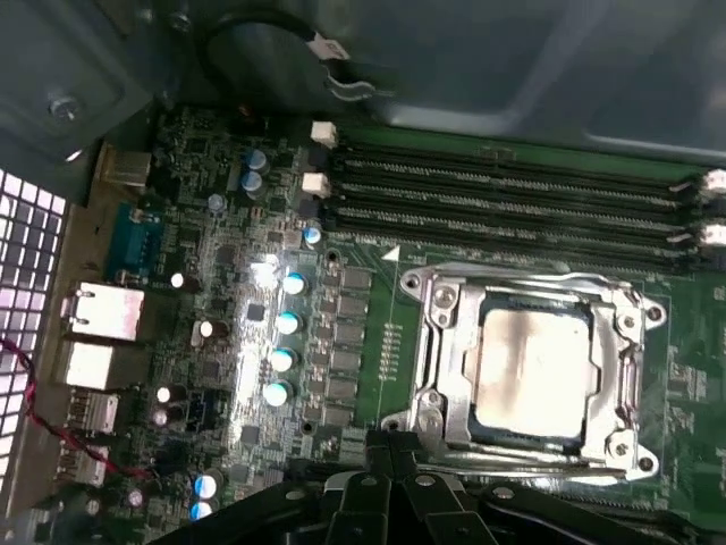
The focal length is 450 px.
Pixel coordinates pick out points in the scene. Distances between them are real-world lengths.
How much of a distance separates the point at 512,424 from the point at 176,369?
5.07 inches

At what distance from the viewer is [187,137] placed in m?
0.189

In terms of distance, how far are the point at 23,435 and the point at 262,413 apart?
76mm

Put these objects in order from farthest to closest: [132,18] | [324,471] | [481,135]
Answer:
[481,135] → [324,471] → [132,18]

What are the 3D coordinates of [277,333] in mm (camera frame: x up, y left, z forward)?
(-21, 33, 175)

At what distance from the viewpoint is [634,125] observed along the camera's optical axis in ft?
0.539

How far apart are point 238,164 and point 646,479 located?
201mm

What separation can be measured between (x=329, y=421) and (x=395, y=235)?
7.5cm

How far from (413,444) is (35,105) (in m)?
0.139

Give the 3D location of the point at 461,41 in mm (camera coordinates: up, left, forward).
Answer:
(73, -31, 137)

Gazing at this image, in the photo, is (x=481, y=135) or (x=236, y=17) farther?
(x=481, y=135)

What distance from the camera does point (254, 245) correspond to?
0.595ft

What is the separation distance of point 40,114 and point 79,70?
0.60 inches

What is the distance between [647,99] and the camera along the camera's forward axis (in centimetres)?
14.7

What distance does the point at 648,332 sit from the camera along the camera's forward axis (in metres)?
0.173

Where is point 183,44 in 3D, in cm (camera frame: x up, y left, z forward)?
(7.6, 5.8, 14.5)

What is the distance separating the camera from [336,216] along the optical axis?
0.575 feet

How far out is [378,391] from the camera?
172mm

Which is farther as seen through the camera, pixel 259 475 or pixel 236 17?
pixel 259 475

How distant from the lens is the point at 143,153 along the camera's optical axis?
0.161 meters

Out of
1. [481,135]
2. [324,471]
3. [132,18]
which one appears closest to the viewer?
[132,18]

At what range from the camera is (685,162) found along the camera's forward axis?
0.594 ft

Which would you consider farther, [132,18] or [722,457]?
[722,457]
